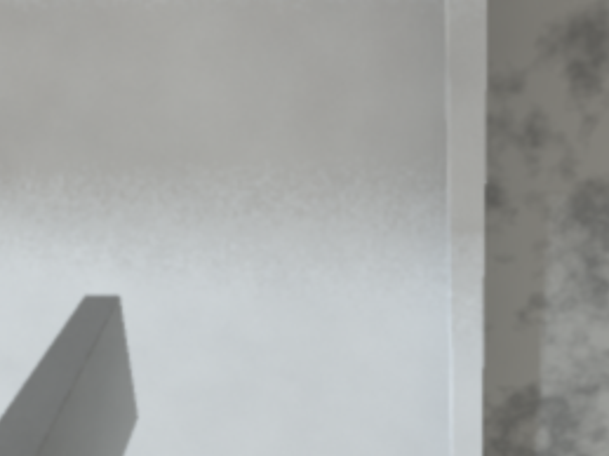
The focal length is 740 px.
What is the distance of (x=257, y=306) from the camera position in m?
0.20

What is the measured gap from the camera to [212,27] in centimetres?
16.6

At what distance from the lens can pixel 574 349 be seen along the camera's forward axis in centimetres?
20.2

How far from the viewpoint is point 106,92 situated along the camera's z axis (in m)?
0.18

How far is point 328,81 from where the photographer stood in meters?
0.17

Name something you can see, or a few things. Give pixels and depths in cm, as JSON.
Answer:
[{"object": "tray", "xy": [76, 111], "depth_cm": 18.1}]

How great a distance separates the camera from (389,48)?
0.538ft

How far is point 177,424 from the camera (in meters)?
0.23

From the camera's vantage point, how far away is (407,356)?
0.21 m
